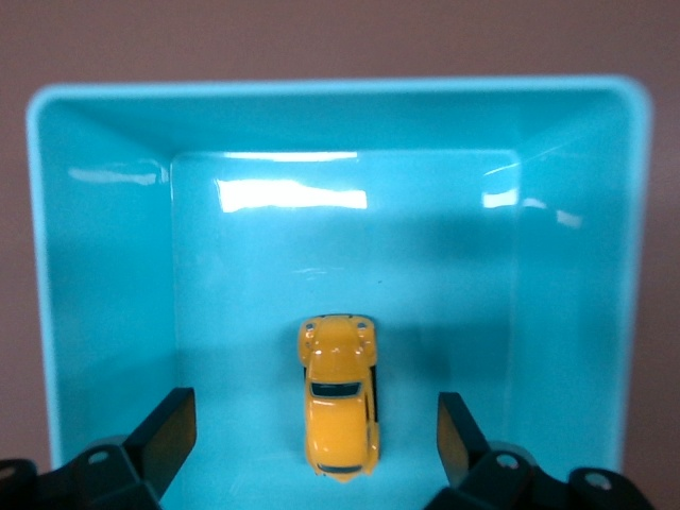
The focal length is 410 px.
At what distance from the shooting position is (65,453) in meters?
0.178

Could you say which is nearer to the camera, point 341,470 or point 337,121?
point 337,121

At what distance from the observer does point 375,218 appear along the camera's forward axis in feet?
0.857

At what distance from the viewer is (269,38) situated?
251 mm

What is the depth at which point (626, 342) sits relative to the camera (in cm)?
16.6

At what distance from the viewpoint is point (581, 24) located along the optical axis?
9.40 inches

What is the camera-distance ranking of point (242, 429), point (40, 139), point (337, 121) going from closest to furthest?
point (40, 139) < point (337, 121) < point (242, 429)

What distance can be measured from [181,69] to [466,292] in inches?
8.99

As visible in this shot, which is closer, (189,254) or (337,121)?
(337,121)

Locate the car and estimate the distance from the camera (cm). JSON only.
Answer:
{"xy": [340, 408], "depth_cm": 23.8}

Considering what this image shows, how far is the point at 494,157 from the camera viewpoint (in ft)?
0.822

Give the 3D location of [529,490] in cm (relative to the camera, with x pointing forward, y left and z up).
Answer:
(9.6, -4.4, -5.4)

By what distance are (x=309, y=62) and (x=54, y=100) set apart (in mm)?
141

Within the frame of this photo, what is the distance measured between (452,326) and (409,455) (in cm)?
9.4

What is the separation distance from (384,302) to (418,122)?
0.386 feet

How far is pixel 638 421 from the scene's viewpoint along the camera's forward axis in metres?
0.263

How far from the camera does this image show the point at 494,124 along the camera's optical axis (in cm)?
19.9

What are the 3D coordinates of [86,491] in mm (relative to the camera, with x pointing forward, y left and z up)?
(93, 59, -53)
